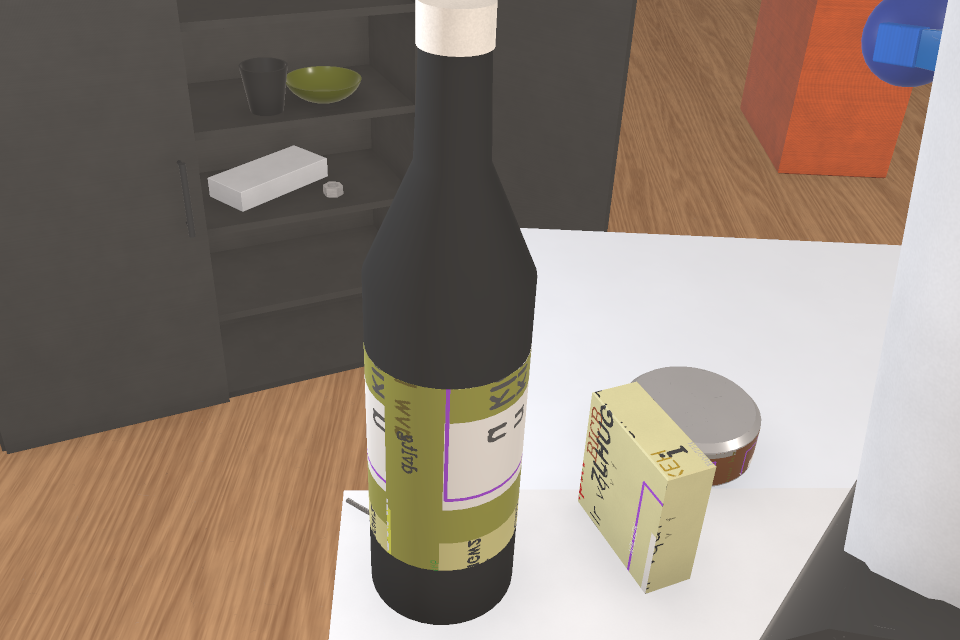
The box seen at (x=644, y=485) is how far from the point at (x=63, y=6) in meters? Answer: roughly 1.19 m
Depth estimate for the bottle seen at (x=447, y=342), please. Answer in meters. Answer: I'd estimate 0.38 m.
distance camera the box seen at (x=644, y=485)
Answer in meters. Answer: 0.48 m or so.
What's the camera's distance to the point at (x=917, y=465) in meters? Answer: Somewhere near 0.22 m.
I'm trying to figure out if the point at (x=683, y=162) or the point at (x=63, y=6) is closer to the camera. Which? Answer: The point at (x=63, y=6), I think.
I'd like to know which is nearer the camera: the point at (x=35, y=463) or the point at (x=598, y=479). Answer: Pretty sure it's the point at (x=598, y=479).
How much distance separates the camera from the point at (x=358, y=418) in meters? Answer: Maybe 1.76 m.
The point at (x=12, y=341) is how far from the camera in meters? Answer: It's roughly 1.53 m from the lens.
